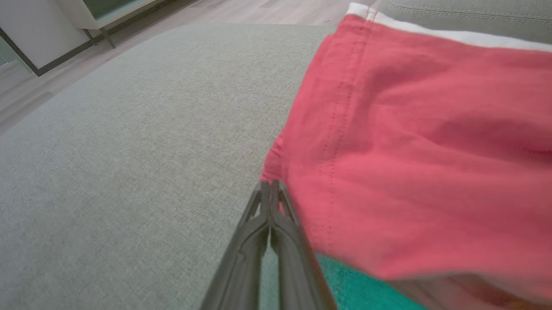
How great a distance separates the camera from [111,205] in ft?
0.537

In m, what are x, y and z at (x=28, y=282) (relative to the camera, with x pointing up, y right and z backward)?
(-0.091, -0.177, -0.144)

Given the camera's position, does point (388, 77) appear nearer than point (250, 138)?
Yes

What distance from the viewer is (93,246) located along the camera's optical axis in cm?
14.7

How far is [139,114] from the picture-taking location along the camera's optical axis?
235mm

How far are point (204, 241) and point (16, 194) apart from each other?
228 mm

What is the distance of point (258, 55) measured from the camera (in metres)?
0.271

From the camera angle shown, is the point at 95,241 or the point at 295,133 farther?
the point at 95,241

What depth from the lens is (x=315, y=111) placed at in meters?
0.115

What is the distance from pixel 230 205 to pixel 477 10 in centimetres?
49.3

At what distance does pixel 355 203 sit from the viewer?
0.091 metres

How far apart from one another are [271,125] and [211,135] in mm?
50

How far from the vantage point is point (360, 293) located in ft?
0.310

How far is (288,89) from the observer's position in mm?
209

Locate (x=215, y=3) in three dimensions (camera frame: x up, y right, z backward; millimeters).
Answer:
(1242, -499, -1926)

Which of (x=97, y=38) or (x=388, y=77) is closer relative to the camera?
(x=388, y=77)

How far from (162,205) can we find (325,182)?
0.116 meters
